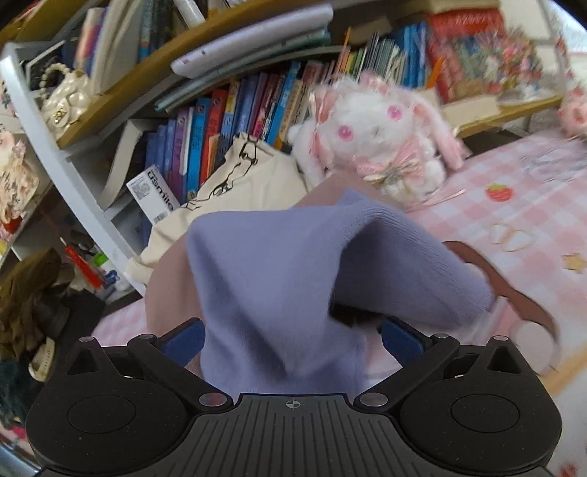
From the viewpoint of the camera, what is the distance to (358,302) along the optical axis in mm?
189

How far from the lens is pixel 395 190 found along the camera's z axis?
29.8cm

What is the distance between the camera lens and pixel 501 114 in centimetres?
31.7

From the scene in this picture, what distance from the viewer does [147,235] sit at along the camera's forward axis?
469 millimetres

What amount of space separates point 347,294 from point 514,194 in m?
0.245

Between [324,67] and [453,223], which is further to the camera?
[324,67]

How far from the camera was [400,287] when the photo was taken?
16.1 cm

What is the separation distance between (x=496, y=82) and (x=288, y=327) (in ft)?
1.735

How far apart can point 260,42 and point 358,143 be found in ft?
0.590

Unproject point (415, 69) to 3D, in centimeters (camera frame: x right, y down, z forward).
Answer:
(19.7, -29.8, 33.9)

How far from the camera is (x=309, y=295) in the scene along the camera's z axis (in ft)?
0.407

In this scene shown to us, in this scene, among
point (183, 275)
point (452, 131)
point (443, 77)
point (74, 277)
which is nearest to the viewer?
point (183, 275)

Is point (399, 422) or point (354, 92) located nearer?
point (399, 422)

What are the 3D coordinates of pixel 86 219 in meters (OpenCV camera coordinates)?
(-0.347, -0.057, 0.359)

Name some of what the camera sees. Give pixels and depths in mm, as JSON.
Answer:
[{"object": "white plush rabbit", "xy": [374, 136], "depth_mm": 265}, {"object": "bookshelf", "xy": [228, 121], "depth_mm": 386}, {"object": "cream canvas bag", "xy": [235, 191], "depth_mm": 372}]

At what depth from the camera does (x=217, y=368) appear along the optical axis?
0.186m

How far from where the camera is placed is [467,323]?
165mm

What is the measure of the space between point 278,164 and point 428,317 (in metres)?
0.269
